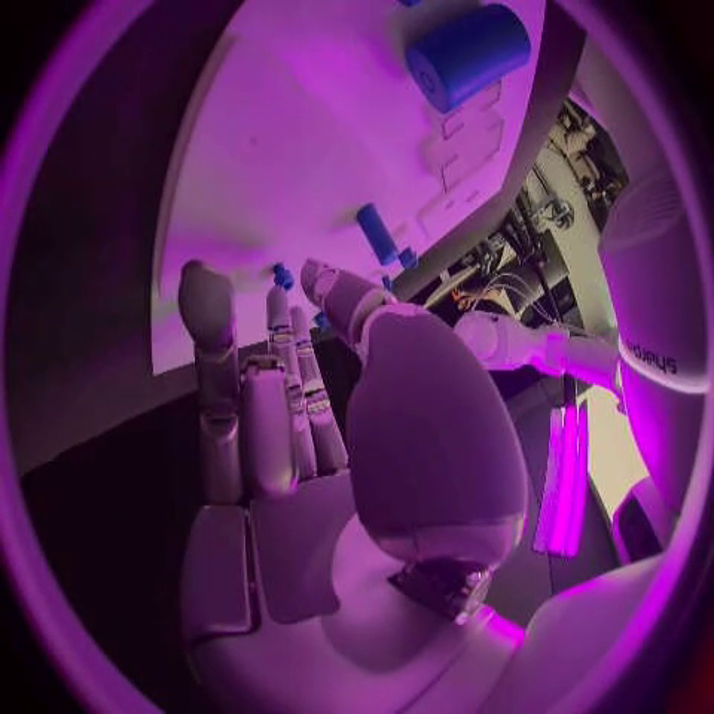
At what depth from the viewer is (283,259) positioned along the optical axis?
0.497ft

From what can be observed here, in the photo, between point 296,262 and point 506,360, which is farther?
point 506,360

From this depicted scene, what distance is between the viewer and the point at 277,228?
119mm

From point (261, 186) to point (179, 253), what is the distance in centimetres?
5.4

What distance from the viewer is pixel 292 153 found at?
3.16 inches

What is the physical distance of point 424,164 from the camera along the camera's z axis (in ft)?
0.442

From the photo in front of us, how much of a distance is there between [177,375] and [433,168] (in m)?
0.314

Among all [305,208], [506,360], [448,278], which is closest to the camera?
[305,208]

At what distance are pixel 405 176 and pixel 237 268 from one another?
146 millimetres

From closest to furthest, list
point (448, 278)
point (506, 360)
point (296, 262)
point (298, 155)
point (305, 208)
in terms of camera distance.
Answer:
point (298, 155)
point (305, 208)
point (296, 262)
point (506, 360)
point (448, 278)

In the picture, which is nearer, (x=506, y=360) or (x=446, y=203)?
(x=446, y=203)

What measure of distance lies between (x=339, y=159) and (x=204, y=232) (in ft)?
0.280

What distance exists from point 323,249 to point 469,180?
189 millimetres

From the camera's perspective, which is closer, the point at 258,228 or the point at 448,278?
the point at 258,228

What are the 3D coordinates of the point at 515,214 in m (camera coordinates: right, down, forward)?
(0.545, -0.375, 0.466)

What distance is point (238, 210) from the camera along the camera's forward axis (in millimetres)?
89

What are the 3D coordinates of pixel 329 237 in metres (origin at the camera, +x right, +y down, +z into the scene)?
(-0.019, -0.083, 0.163)

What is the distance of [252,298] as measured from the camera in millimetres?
166

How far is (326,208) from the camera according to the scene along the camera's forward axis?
13.1cm

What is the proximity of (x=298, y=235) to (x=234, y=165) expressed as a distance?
0.073m

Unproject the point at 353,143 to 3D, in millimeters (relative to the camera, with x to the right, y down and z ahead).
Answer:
(1, -101, 93)

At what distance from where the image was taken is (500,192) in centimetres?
27.3

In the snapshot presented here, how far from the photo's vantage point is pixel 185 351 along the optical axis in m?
0.158
